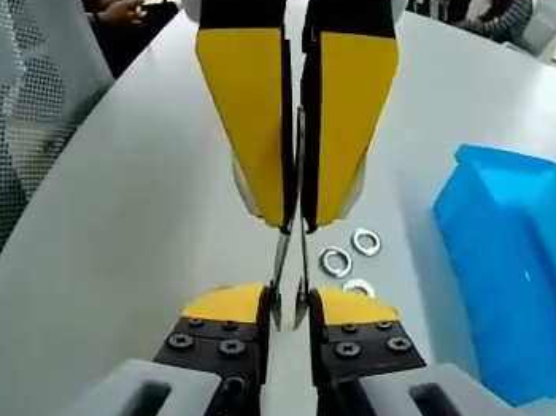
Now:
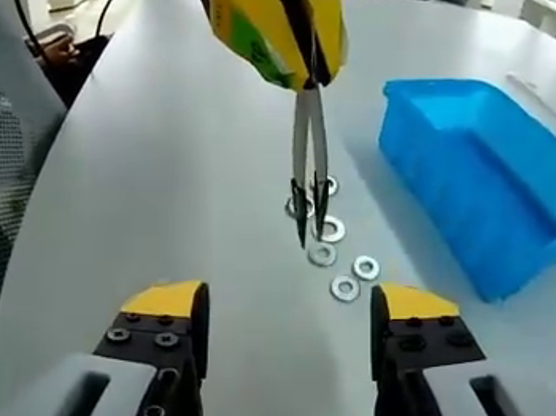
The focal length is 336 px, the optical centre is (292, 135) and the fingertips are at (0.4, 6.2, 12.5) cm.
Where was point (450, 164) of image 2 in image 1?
[499, 247]
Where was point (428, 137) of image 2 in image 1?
[485, 211]
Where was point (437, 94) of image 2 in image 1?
[506, 168]
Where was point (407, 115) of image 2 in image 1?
[472, 187]
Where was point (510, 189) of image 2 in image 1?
[550, 288]
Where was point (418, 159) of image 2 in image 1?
[470, 236]
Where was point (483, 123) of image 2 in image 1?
[541, 205]
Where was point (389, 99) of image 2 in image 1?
[459, 164]
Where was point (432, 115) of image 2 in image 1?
[495, 187]
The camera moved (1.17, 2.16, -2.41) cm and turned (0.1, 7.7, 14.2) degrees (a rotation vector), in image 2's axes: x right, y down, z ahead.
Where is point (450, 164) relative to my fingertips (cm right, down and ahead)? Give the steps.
Same point in image 1: (499, 247)
Lens distortion: too large to triangulate
Estimated depth: about 17.8 cm
Right of the camera: about 9.1 cm
Down from the camera: about 1.7 cm
From the fingertips = (right, down, depth) - fingertips = (9.1, 1.7, 17.8) - (0.4, 6.2, 12.5) = (8.7, -4.5, 5.3) cm
Between the fingers? no
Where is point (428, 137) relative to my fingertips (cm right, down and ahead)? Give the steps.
Same point in image 1: (485, 211)
Lens distortion: too large to triangulate
Estimated depth: about 19.6 cm
Right of the camera: about 8.4 cm
Down from the camera: about 0.1 cm
From the fingertips = (right, down, depth) - fingertips = (8.4, 0.1, 19.6) - (0.4, 6.2, 12.5) = (8.0, -6.1, 7.1) cm
Between the fingers? no
